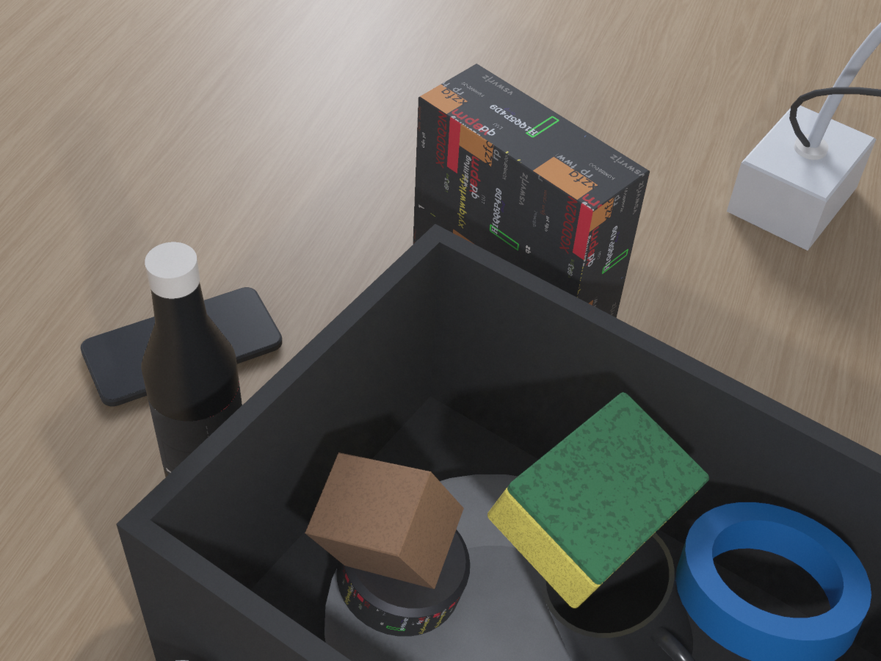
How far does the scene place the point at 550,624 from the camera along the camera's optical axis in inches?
31.61

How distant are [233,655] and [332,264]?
0.430 metres

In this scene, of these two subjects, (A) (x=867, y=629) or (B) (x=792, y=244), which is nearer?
(A) (x=867, y=629)

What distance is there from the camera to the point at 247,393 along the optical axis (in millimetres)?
931

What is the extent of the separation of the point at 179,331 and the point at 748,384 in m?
0.469

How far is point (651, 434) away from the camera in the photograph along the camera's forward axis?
0.719 meters

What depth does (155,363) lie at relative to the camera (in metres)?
0.745

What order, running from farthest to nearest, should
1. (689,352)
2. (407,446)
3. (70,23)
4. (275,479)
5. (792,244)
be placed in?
(70,23) > (792,244) > (689,352) > (407,446) > (275,479)

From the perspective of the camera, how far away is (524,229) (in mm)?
861

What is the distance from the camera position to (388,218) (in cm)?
106.9

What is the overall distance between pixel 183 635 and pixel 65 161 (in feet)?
1.820

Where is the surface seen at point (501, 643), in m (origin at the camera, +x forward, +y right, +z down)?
(0.792, 0.040, 0.207)

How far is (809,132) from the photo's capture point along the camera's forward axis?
107.8cm

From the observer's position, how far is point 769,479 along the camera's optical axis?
2.484 ft

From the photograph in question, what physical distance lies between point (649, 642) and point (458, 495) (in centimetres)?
19.7

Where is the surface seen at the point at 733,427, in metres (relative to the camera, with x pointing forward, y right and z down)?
(0.747, 0.183, 0.061)

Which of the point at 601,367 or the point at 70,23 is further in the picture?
the point at 70,23

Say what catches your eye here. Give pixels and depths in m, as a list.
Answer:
- box [526, 186]: 0.833 m
